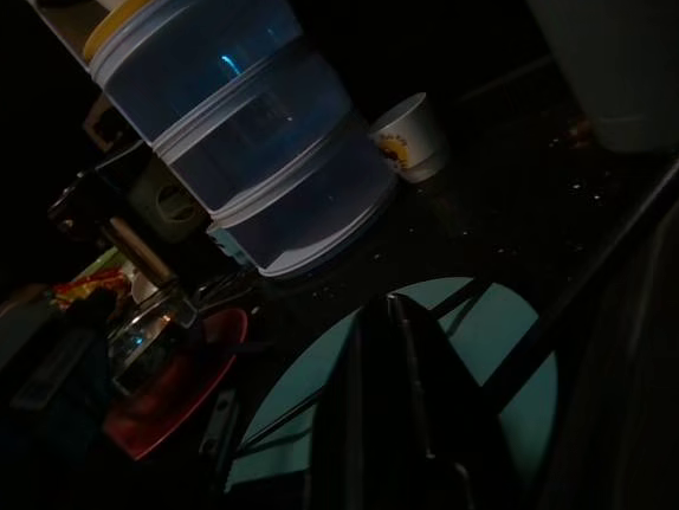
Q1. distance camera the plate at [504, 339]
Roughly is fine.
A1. 26 centimeters.

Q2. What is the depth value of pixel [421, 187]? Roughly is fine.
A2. 56 centimeters.

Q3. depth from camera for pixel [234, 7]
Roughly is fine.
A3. 49 centimeters.

